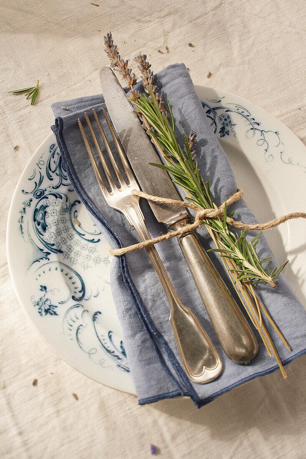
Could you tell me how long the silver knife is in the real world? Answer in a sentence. In the real world, the longest dimension of the silver knife is about 242 millimetres.
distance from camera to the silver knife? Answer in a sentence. The distance from the camera to the silver knife is 280 millimetres.
